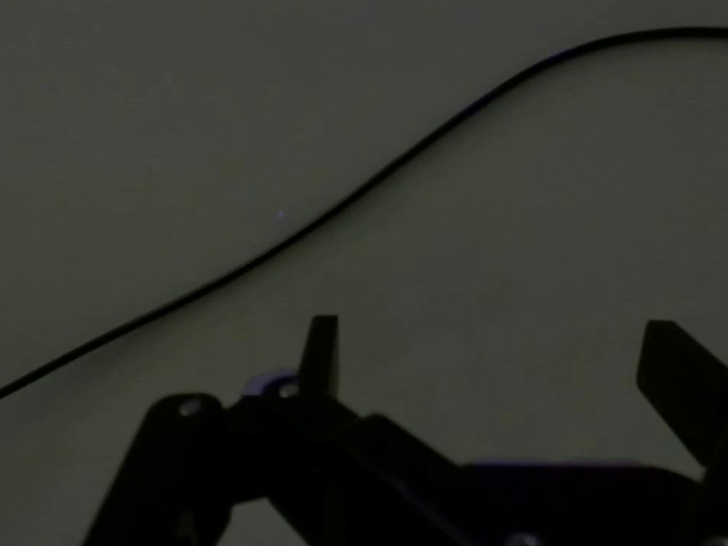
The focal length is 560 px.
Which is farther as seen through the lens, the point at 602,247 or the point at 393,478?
the point at 602,247

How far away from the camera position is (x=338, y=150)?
0.717 ft

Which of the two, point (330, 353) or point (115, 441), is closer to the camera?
point (330, 353)

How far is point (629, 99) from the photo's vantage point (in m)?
0.221

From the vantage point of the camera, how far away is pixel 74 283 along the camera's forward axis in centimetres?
22.0

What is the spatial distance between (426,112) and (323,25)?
5.1 cm

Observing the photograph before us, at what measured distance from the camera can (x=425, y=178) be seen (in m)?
0.222

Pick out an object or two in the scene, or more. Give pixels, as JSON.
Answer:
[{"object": "cable", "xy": [375, 180]}]

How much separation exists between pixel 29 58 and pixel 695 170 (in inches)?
10.34

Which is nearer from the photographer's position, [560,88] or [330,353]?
[330,353]

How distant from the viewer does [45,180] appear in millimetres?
216

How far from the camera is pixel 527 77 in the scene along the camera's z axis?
21.8 cm

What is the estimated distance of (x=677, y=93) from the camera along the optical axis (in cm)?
22.1

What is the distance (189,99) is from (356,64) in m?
0.065

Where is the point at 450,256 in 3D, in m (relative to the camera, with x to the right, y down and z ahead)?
(0.035, -0.007, 0.225)

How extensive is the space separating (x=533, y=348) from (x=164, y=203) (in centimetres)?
15.9

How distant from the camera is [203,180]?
0.218 metres

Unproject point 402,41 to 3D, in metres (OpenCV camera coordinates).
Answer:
(0.015, -0.090, 0.215)
